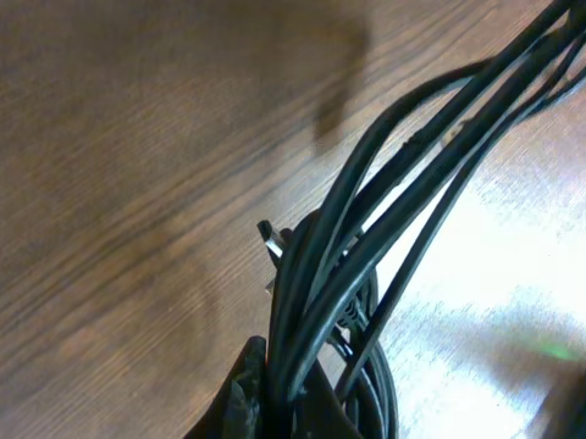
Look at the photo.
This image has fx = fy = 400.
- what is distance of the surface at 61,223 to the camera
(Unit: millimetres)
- 176 millimetres
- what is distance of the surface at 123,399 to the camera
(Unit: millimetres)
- 186 millimetres
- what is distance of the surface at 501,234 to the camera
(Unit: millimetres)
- 303 millimetres
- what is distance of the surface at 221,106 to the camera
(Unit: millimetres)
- 210 millimetres
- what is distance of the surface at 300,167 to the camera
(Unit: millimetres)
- 230 millimetres
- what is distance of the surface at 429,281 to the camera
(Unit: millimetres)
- 270 millimetres
